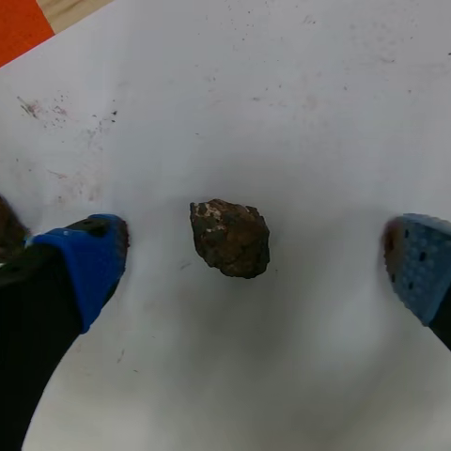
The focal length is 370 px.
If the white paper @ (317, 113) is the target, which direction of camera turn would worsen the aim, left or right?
left

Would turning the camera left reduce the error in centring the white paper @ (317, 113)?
no

